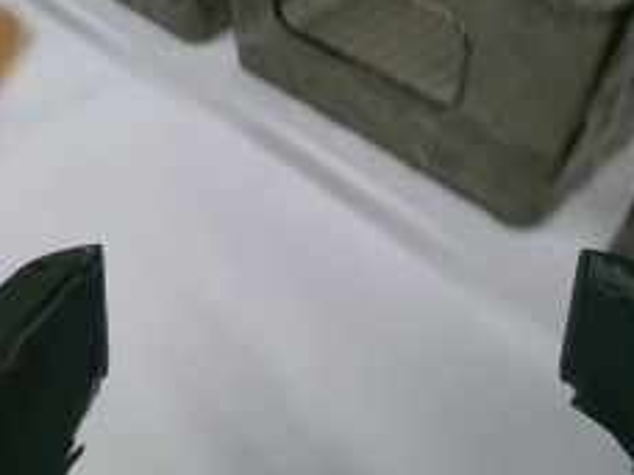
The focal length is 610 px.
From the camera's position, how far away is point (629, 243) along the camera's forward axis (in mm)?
180

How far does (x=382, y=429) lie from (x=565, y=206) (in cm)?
10.2

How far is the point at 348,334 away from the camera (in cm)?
17.4

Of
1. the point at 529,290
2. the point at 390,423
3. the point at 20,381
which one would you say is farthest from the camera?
the point at 529,290

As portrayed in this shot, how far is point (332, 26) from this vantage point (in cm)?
26.2

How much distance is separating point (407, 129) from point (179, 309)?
0.321 feet

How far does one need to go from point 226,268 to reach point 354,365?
5.2cm

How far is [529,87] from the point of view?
0.170 metres

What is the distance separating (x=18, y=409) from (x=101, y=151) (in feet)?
0.593

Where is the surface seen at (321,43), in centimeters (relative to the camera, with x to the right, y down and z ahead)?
(0.1, -7.1, 22.0)

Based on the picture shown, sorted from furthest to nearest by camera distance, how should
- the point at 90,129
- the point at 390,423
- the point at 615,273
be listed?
the point at 90,129 → the point at 390,423 → the point at 615,273

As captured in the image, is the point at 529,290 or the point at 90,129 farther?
the point at 90,129

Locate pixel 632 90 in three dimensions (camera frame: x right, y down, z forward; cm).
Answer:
(9.6, -4.5, 19.0)

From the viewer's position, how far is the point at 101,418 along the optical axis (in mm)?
158

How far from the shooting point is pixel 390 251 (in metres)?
0.194

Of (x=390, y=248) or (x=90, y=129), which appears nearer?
(x=390, y=248)

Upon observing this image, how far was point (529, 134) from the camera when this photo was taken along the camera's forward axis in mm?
180

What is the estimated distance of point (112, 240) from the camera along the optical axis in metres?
0.199

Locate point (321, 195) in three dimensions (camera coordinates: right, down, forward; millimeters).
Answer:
(1, -14, 211)

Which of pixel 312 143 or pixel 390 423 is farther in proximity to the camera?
pixel 312 143

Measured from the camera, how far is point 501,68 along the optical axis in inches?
6.74

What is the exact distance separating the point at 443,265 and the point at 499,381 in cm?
4.1
